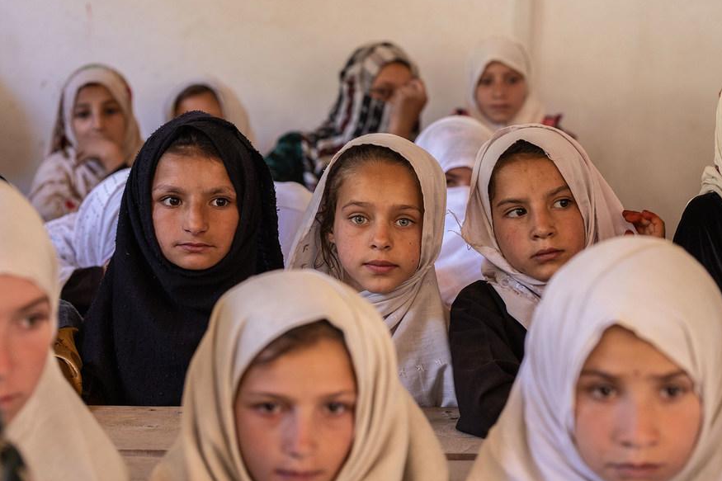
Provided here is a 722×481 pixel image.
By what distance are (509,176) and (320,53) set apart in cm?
328

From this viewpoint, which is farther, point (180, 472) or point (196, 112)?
point (196, 112)

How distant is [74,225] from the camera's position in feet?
13.7

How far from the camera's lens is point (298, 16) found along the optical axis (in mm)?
5848

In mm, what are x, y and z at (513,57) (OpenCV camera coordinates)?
(833, -1000, 5523)

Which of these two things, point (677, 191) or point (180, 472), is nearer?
point (180, 472)

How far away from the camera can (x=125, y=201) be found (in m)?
2.97

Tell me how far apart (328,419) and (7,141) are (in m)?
4.76

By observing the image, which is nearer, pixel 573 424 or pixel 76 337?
pixel 573 424

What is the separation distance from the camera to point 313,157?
224 inches

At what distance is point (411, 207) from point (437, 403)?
55 cm

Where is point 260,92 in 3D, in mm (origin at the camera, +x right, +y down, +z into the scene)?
(-586, -860, 5924)

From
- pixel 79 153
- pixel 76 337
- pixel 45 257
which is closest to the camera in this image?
pixel 45 257

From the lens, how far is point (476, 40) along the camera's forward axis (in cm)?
583

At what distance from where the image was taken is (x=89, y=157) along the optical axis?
556cm

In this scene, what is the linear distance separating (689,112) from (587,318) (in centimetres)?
437

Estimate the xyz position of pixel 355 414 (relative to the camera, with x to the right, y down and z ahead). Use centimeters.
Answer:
(-1, 29, 169)

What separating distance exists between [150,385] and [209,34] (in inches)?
135

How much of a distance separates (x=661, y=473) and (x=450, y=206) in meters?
2.59

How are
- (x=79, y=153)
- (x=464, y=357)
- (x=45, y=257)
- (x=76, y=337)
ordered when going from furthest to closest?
1. (x=79, y=153)
2. (x=76, y=337)
3. (x=464, y=357)
4. (x=45, y=257)

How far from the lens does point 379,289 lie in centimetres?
282

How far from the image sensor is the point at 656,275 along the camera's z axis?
1.65m

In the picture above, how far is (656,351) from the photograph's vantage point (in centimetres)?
162
